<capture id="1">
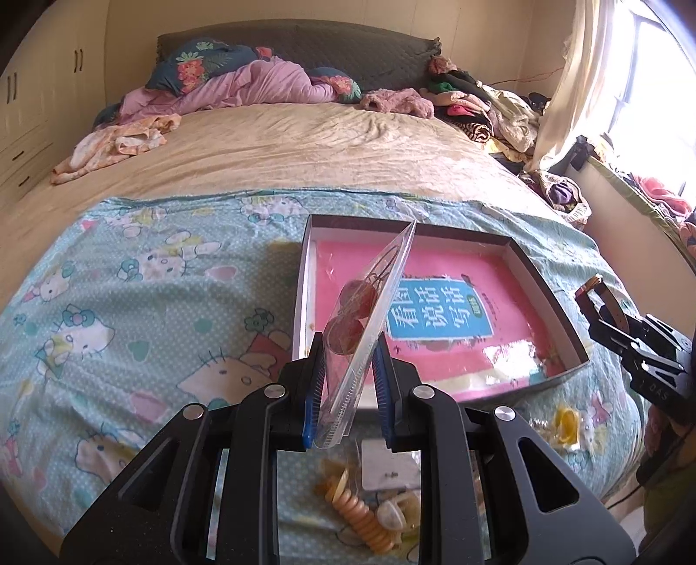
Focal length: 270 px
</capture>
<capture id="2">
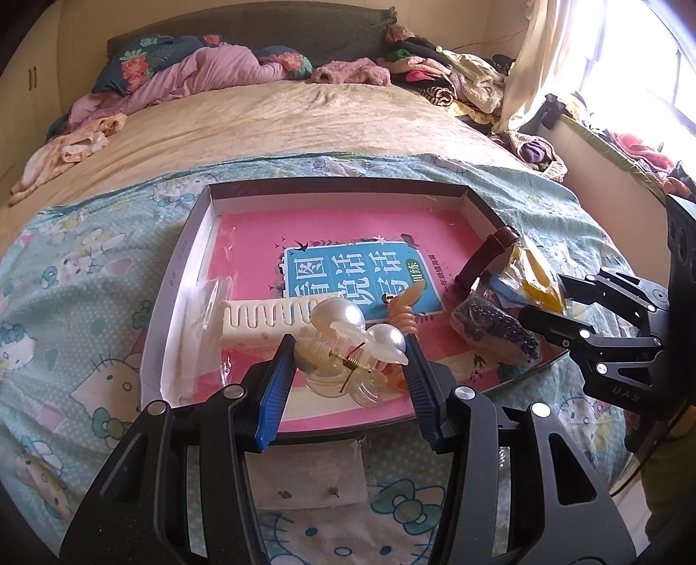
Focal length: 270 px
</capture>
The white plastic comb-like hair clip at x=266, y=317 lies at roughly 5 inches from the camera.
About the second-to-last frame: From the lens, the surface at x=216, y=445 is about 2 inches away.
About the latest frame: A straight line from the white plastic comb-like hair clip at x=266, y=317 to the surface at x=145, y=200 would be 11 inches long.
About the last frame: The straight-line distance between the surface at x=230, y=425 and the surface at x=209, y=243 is 8 inches.
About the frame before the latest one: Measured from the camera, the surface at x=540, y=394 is 8 inches away.
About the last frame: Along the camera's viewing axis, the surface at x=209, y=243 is 9 inches out.
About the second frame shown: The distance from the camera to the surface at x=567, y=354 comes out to 7 inches.
